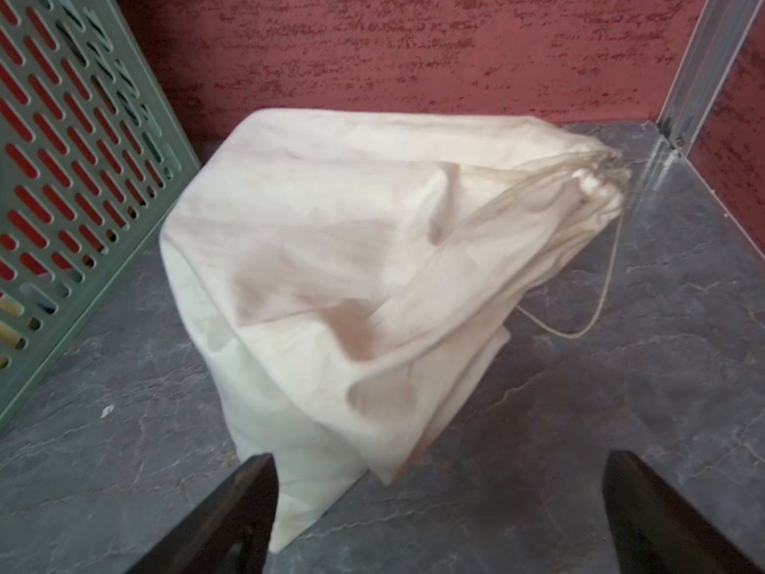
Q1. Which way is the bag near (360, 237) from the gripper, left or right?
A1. left

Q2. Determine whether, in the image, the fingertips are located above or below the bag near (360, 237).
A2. below

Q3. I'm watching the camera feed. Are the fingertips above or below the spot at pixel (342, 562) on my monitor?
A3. above

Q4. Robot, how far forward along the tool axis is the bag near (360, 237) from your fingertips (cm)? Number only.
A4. 8.5

